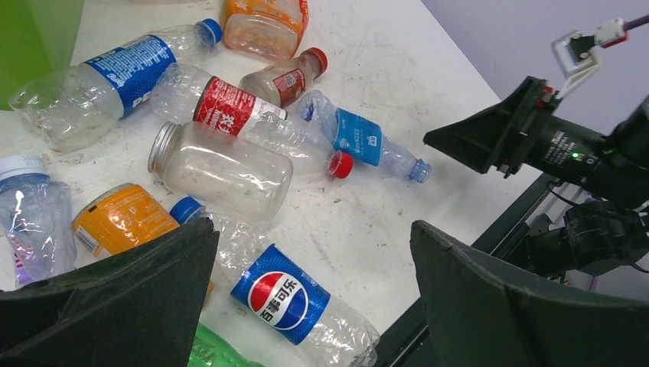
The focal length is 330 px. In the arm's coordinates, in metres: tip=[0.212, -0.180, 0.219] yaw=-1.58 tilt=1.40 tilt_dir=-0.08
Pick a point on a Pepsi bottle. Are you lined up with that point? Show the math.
Pepsi bottle: pixel (334, 336)
Going straight down, the gripper lands at: (233, 293)
Offset right in the image ≈ 0.092 m
Offset up in the image ≈ -0.031 m
Image right, in the arm's axes = (cos(yaw), sin(yaw)) = (cos(-1.58), sin(-1.58)) = (-0.009, -1.000)
Image up, in the arm's axes = (-sin(yaw), cos(yaw)) = (1.000, -0.009)
Move = offset right · image right + offset up · image up = 0.092 · (-0.009, -1.000) + (-0.031) · (1.000, -0.009) = (-0.032, -0.092) m
New position = tip + move = (0.212, -0.180) + (-0.032, -0.092) = (0.180, -0.272) m
Distance to move = √((-0.032)² + (-0.092)²) = 0.097 m
Lined up (within 0.02 m)? 0.097 ≥ 0.02, so no
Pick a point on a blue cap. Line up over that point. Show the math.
Blue cap: pixel (208, 23)
Going straight down, the gripper lands at: (233, 293)
Offset right in the image ≈ -0.078 m
Offset up in the image ≈ 0.314 m
Image right, in the arm's axes = (cos(yaw), sin(yaw)) = (cos(-1.58), sin(-1.58)) = (-0.009, -1.000)
Image up, in the arm's axes = (-sin(yaw), cos(yaw)) = (1.000, -0.009)
Move = offset right · image right + offset up · image up = -0.078 · (-0.009, -1.000) + 0.314 · (1.000, -0.009) = (0.315, 0.075) m
New position = tip + move = (0.212, -0.180) + (0.315, 0.075) = (0.527, -0.105) m
Distance to move = √(0.315² + 0.075²) = 0.324 m
Lined up to begin with (within 0.02 m)? 0.324 ≥ 0.02, so no
